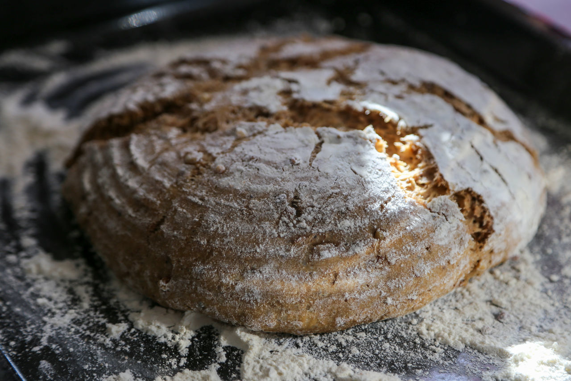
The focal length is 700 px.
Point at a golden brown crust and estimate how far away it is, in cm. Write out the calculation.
Pixel: (303, 185)
Opposite edges: (63, 189), (539, 182)
Size in the image = √((539 − 63)² + (189 − 182)²) = 476 px
Real size ≈ 24.0 cm
Distance = focal length × real size / size in the image = 700 × 24.0 / 476 = 35.3 cm
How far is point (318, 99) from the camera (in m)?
0.388
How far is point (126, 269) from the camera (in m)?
0.355
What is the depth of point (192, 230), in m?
0.338
